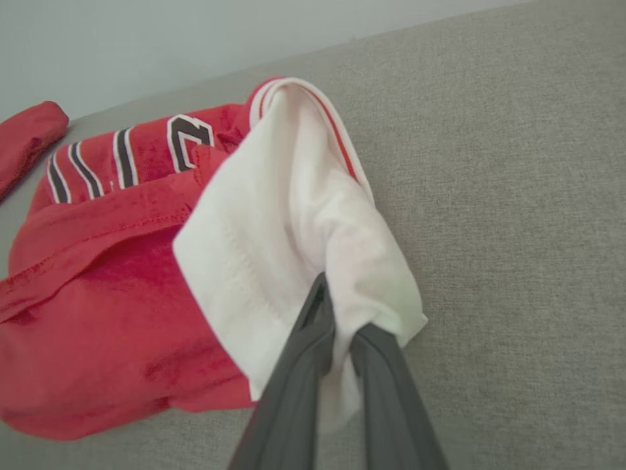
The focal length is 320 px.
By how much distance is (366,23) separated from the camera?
1.436ft

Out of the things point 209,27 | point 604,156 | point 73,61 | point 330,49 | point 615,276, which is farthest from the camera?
point 73,61

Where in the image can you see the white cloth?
[295,215]

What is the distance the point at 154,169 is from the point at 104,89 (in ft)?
2.082

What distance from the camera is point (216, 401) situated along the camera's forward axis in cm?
15.2

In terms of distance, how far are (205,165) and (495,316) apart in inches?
5.77

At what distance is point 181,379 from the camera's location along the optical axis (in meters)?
0.146

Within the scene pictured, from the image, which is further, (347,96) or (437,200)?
(347,96)

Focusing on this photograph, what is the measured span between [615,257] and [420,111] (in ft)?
0.454

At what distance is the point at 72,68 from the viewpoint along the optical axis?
2.030ft

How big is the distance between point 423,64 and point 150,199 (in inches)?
8.29

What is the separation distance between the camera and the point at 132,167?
6.63 inches

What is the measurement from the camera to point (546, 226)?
143 millimetres

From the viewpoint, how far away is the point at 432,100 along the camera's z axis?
21.0 cm

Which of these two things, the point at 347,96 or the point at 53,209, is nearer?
the point at 53,209

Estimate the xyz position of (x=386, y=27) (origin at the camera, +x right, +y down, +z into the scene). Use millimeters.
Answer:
(102, -291, 437)

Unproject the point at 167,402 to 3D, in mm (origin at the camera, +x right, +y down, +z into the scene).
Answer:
(-74, 86, 171)

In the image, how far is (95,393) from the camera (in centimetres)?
14.4
